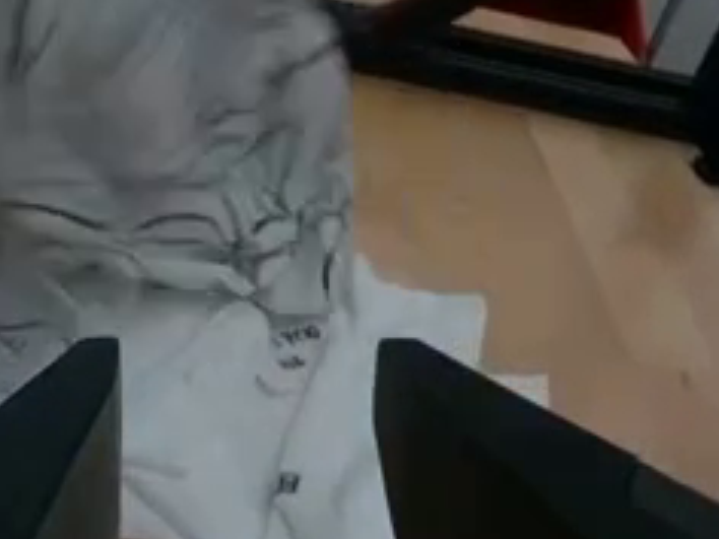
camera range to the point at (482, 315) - 17.0 in
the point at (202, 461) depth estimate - 12.2 in
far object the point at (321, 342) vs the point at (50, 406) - the point at (321, 342)
